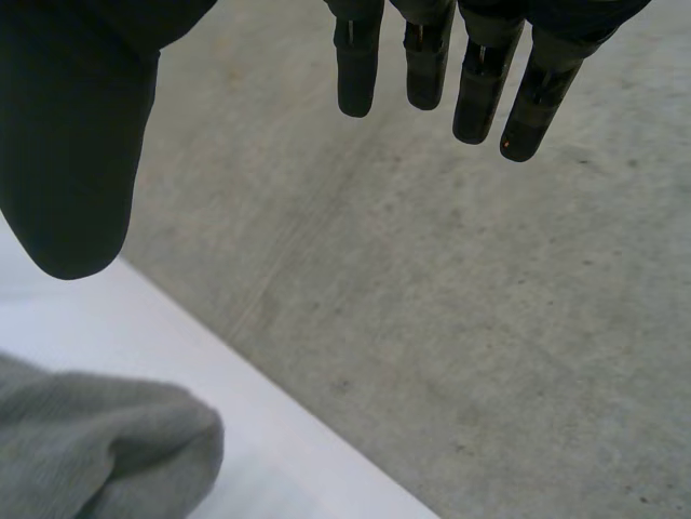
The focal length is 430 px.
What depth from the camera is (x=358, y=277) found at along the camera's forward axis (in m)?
0.698

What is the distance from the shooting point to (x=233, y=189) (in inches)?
29.70

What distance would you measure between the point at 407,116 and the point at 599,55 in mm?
287

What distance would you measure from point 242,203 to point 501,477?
1.994ft

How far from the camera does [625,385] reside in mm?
602

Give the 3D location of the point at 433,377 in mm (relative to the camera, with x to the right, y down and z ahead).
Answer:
(144, 191, 667)

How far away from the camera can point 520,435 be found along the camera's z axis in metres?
0.635

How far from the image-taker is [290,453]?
23.44 inches

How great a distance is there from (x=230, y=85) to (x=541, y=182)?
54.9 centimetres

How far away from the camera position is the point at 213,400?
59.5 centimetres

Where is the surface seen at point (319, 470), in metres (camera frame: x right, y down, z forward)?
(-0.032, 0.303, 0.598)

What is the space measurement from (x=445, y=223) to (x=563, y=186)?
17.7 cm

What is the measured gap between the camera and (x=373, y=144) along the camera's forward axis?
69.5 cm

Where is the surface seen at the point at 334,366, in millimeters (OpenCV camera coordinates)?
(-12, 182, 706)

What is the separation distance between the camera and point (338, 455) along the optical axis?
0.652 meters

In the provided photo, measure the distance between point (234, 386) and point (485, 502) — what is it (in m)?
0.423

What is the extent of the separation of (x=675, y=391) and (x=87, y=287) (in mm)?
872

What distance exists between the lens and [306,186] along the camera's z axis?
72.2 cm
